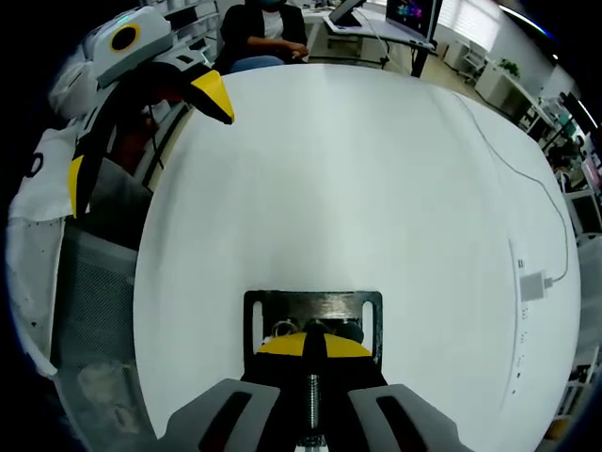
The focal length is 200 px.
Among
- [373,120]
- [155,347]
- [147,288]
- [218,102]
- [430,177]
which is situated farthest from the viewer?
[373,120]

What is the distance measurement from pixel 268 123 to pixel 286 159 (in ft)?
0.281

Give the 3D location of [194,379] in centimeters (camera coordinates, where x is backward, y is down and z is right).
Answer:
(-16.0, 16.1, -13.2)

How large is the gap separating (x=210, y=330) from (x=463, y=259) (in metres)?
0.310

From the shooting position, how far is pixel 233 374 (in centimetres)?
16.5

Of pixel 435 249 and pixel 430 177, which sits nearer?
pixel 435 249

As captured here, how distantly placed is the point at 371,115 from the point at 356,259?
9.45 inches

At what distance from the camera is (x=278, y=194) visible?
8.91 inches

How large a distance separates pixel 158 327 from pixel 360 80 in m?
0.547

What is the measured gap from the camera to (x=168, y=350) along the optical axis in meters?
0.169

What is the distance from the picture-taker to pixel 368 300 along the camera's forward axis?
0.183 m

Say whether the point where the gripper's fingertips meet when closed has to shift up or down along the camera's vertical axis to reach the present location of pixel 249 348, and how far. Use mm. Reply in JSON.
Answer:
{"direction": "down", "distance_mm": 46}

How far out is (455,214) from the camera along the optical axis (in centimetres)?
21.6

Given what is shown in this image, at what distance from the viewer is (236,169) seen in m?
0.240

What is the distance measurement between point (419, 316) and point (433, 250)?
7.9 centimetres

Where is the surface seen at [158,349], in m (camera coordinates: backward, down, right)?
(-0.169, 0.138, -0.189)

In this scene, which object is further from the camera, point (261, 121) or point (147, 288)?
point (261, 121)

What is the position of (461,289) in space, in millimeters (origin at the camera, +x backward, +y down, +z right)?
(-186, 61, 185)

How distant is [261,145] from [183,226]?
151 millimetres

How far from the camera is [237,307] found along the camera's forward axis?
0.617ft

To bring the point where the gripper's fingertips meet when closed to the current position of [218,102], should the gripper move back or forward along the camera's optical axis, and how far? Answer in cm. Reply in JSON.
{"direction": "back", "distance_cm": 4.1}

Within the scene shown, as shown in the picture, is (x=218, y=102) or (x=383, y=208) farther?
(x=383, y=208)

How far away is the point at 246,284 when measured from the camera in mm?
195

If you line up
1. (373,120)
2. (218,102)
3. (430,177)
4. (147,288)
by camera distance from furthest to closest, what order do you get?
(373,120), (430,177), (147,288), (218,102)

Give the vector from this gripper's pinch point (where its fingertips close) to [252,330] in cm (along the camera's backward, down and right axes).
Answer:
(-5.3, 2.8, -6.0)

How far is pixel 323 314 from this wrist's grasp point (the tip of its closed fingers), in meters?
0.020

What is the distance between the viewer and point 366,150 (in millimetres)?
246
